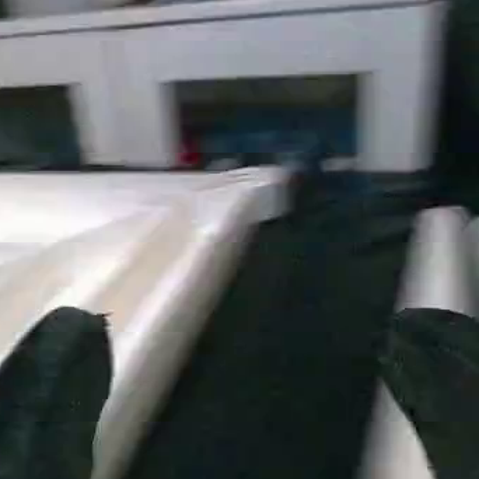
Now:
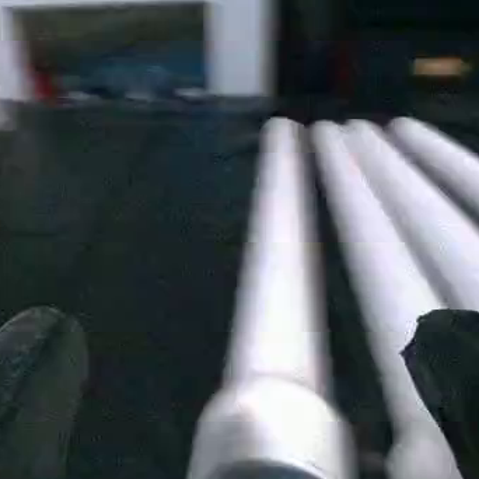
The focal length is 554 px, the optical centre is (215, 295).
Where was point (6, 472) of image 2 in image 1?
on the gripper
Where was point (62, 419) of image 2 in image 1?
on the gripper
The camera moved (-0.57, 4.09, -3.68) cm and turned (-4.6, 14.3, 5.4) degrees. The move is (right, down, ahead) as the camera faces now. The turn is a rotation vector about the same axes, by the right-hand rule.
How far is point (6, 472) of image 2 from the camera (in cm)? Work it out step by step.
Match in image 1: it moves with the camera, so can't triangulate
Estimated depth ≈ 6.7 cm
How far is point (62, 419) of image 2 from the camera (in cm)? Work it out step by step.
Match in image 1: it moves with the camera, so can't triangulate
Estimated depth ≈ 8.5 cm
